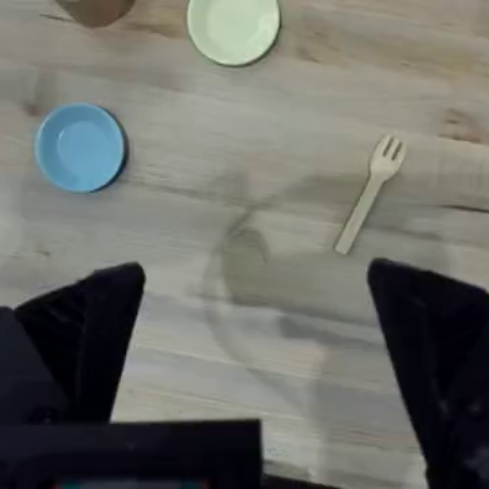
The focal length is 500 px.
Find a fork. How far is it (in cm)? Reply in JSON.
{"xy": [368, 194], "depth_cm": 44.0}
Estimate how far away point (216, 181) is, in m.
0.447
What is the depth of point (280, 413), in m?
0.460
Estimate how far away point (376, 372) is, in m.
0.454
